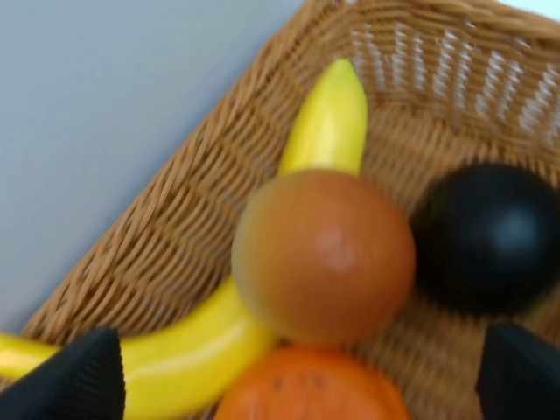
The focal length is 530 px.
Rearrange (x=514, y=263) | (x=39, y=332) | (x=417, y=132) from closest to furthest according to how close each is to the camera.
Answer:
(x=514, y=263)
(x=39, y=332)
(x=417, y=132)

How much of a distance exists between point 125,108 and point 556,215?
0.651 feet

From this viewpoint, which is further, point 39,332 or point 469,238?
point 39,332

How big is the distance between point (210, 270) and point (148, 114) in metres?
0.088

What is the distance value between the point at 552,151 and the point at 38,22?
0.248 m

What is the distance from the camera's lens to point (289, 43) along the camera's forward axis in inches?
11.55

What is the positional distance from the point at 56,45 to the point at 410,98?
19.1cm

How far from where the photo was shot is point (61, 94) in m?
0.239

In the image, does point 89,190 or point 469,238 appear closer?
point 469,238

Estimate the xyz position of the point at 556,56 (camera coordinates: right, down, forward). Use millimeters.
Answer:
(126, -69, 245)

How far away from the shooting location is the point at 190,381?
229mm

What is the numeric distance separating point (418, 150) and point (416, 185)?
0.077 feet

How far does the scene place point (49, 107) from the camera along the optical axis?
23.7 cm

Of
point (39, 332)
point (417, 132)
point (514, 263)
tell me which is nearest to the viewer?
point (514, 263)

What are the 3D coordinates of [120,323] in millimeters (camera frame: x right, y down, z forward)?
(-77, 56, 259)

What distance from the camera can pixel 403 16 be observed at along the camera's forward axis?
285 mm

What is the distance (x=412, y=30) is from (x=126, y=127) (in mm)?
159

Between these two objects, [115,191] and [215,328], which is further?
[115,191]

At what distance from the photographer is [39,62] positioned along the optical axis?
0.738 ft

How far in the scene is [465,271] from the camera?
20.2 cm

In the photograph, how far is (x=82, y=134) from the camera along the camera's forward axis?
25.6 centimetres

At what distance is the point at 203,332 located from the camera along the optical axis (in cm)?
23.4

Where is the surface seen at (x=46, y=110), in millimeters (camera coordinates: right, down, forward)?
(-102, -43, 237)
